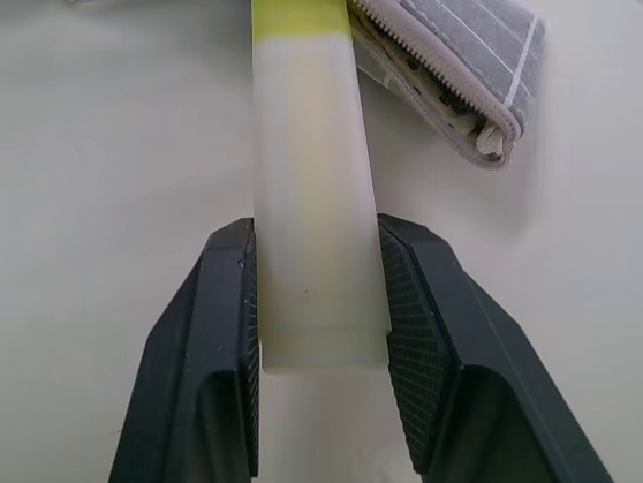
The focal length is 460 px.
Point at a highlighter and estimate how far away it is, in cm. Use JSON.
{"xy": [308, 219], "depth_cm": 8.8}
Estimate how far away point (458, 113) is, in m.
0.11
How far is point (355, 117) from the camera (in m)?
0.10
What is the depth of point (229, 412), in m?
0.06
